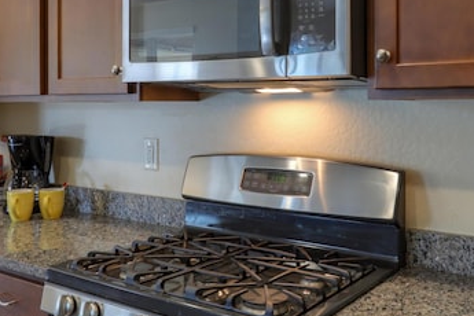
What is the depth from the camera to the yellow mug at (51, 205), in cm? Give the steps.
Edges: (51, 187), (51, 219)
Real size parallel to the image plane ≈ 12.7 cm
Size in the image = 219 - 187 = 32 px
Focal length ≈ 570 px
Depth = focal length * real size / size in the image = 570 * 12.7 / 32 = 226.2 cm
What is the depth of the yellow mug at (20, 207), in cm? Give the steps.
Edges: (20, 188), (20, 221)
Real size parallel to the image plane ≈ 12.6 cm
Size in the image = 221 - 188 = 33 px
Depth = focal length * real size / size in the image = 570 * 12.6 / 33 = 217.6 cm
